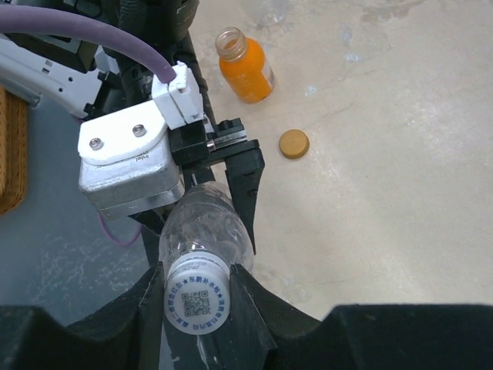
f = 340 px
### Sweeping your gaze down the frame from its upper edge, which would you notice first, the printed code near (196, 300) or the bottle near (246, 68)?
The bottle

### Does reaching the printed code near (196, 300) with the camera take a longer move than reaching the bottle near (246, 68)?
No

